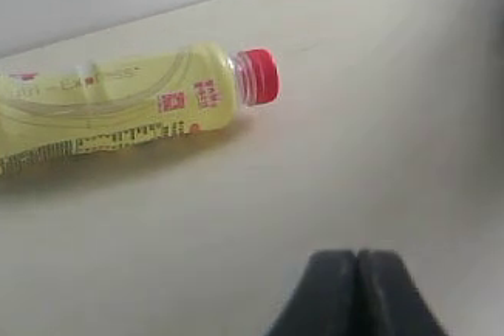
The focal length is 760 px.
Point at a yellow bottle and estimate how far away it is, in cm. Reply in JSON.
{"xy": [104, 106], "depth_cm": 48.1}
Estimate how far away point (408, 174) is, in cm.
51.4
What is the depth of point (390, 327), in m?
0.091
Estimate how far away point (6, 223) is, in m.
0.451
